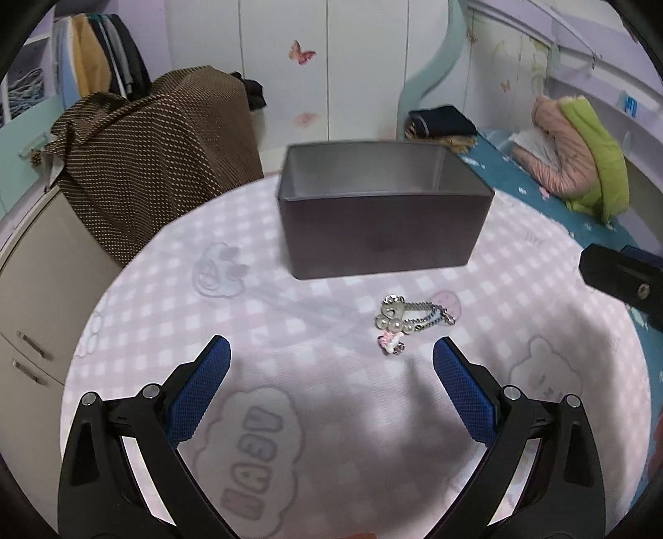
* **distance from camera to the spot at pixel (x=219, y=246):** 21.4 cm
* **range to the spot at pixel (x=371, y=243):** 16.3 cm
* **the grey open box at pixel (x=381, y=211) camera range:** 14.4 cm
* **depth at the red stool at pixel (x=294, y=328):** No red stool in view
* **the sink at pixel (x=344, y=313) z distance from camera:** No sink visible
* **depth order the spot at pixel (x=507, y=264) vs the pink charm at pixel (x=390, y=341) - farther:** The spot at pixel (x=507, y=264)
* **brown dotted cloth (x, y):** (x=157, y=157)
